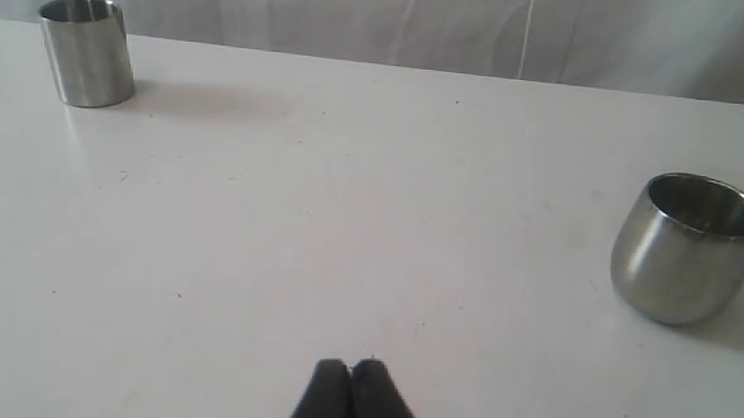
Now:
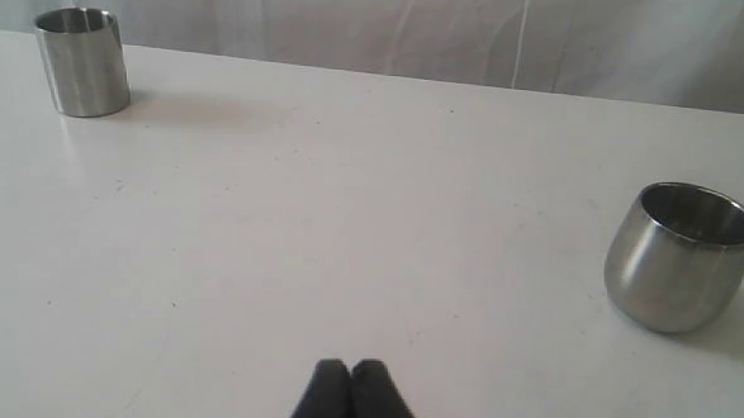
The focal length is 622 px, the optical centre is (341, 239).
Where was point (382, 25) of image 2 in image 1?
[387, 16]
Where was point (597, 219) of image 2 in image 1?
[603, 211]
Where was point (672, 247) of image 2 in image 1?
[679, 239]
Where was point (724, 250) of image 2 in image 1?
[732, 241]
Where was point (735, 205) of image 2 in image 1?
[743, 197]
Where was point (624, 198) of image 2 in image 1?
[631, 189]
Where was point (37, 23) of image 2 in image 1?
[41, 12]
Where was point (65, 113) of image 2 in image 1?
[69, 103]
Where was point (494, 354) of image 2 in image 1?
[499, 345]
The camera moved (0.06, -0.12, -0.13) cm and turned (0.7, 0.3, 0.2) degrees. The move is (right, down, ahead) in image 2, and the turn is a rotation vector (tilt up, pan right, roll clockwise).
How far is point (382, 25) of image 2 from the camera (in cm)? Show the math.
Match in image 1: (387, 16)
Lens distortion: small
With the camera's turn undone = (387, 16) rotated by (-0.7, -0.3, -0.2) degrees = (383, 24)
Shift in x = 383 − 382 = 1 px, too small to triangulate
Estimated depth ≈ 78.2 cm
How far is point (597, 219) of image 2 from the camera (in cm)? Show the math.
Match in image 1: (603, 211)
Lens distortion: small
With the camera's turn undone = (603, 211) rotated by (-0.7, -0.3, -0.2) degrees = (599, 218)
Shift in x = 599 − 597 = 2 px, too small to triangulate
Estimated depth ≈ 50.7 cm
